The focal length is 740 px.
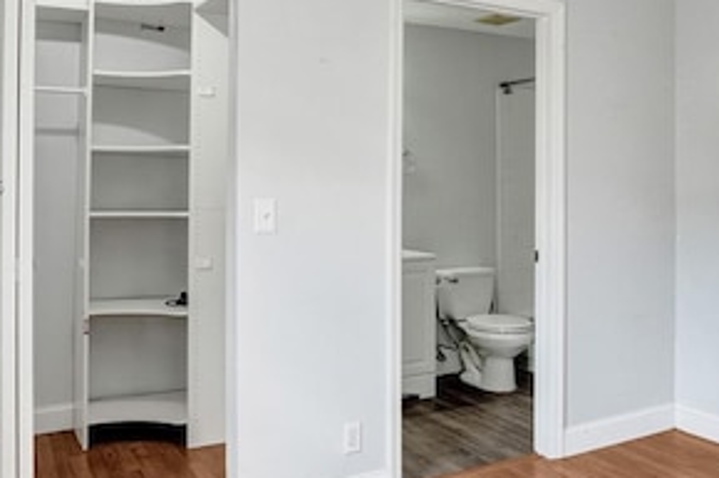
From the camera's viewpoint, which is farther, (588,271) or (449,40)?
(449,40)

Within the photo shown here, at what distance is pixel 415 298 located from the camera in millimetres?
4561

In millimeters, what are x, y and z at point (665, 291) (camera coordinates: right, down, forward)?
(1631, 277, 3776)

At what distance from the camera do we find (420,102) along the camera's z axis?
539cm

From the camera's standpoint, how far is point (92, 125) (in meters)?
3.96

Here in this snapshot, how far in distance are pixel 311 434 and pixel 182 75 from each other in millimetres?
1926

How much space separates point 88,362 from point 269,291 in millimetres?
1462

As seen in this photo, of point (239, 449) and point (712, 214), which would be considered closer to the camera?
point (239, 449)

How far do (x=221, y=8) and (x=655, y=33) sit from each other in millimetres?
2194

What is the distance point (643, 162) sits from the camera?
368 cm

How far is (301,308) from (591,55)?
187 centimetres

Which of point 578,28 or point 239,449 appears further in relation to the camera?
point 578,28

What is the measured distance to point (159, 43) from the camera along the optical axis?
4170 millimetres

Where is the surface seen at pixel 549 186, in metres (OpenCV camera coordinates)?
(0.91, -0.25, 3.45)

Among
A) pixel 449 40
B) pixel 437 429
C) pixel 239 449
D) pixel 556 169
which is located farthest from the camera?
pixel 449 40

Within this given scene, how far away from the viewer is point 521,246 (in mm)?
5307

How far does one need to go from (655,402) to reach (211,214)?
2.46 meters

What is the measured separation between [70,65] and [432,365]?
8.64ft

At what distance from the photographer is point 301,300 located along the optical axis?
2.93 m

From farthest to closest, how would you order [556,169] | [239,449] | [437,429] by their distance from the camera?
[437,429]
[556,169]
[239,449]

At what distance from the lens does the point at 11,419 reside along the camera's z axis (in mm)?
2322

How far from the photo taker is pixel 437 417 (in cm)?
426

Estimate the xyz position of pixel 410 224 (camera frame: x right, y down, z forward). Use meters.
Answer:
(0.39, -0.12, 5.38)
